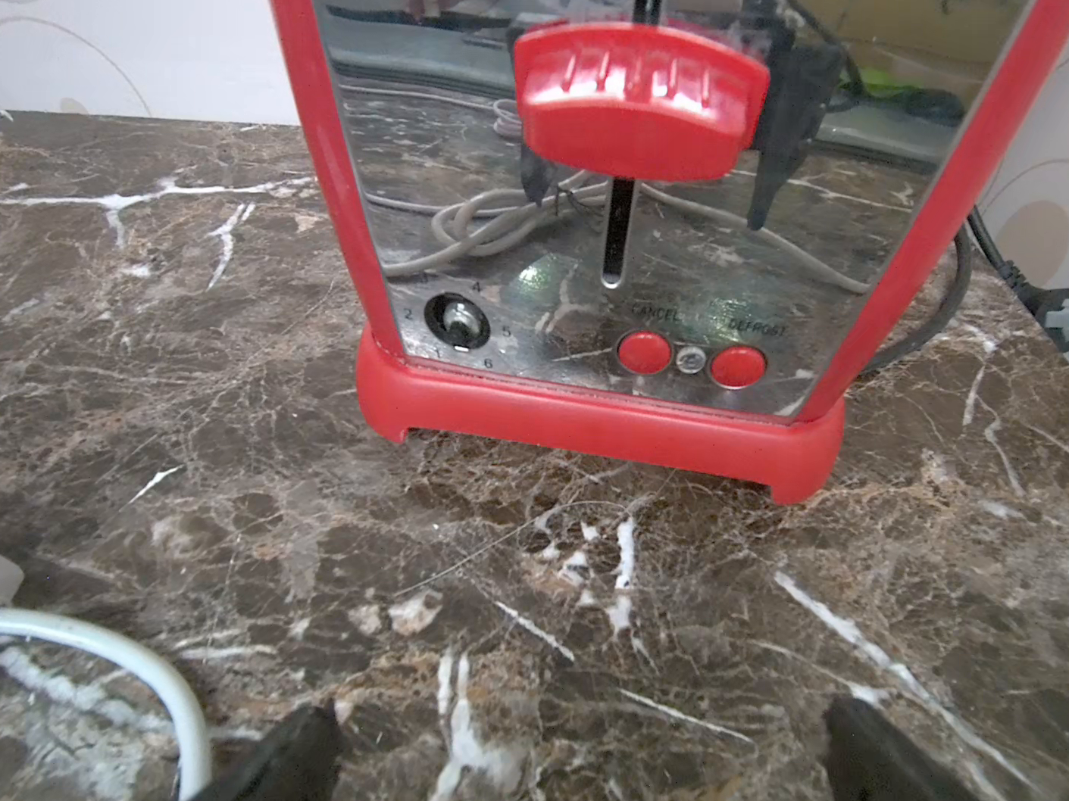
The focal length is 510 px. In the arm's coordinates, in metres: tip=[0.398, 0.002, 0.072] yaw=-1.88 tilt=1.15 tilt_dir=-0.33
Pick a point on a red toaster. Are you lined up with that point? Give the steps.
Red toaster: pixel (612, 223)
Where the gripper would land, going straight down: (573, 779)
Offset right in the image ≈ 0.004 m
Offset up in the image ≈ 0.095 m
Image right, in the arm's axes = (cos(yaw), sin(yaw)) = (cos(-1.88), sin(-1.88)) = (-0.304, -0.953)
Image up, in the arm's axes = (-sin(yaw), cos(yaw)) = (0.953, -0.304)
Move = offset right × image right + offset up × image up = 0.004 × (-0.304, -0.953) + 0.095 × (0.953, -0.304) = (0.089, -0.033) m
New position = tip + move = (0.398, 0.002) + (0.089, -0.033) = (0.487, -0.031) m
Length of the move = √(0.089² + (-0.033)²) = 0.095 m
Lined up (within 0.02 m)? 0.095 ≥ 0.02, so no
